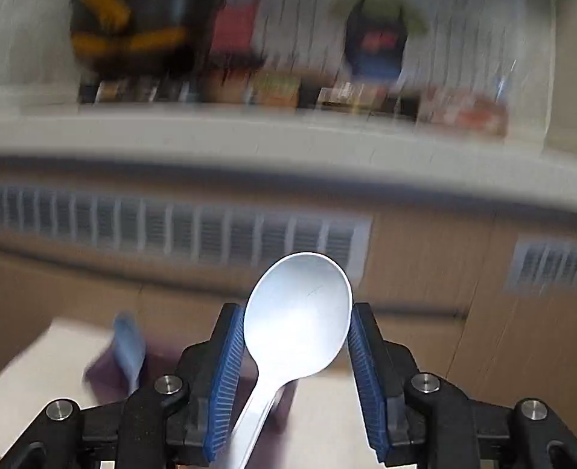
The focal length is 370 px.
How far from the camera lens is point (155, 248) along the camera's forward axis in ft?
1.46

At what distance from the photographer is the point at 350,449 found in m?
0.35

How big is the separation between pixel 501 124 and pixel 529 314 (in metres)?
0.63

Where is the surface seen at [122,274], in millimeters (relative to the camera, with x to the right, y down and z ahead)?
(-225, 57, 468)

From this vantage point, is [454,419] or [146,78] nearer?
[454,419]

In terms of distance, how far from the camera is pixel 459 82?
834mm

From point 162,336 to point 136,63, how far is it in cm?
44.8

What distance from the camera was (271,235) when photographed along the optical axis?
0.42 metres

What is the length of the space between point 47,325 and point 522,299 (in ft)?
2.37

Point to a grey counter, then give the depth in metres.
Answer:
[237,144], 0.370 metres

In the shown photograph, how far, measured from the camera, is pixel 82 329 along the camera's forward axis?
48.9cm

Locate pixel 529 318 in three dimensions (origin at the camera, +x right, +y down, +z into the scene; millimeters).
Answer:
(333, 121, 428)

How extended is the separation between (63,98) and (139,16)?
510 millimetres

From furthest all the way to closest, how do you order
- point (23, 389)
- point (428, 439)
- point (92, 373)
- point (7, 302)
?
point (7, 302), point (23, 389), point (92, 373), point (428, 439)

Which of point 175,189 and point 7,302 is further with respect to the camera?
point 7,302

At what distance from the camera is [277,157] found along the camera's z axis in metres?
0.37

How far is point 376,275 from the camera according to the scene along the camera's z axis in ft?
1.40

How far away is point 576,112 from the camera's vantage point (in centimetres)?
68.8

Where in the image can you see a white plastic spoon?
(298, 314)
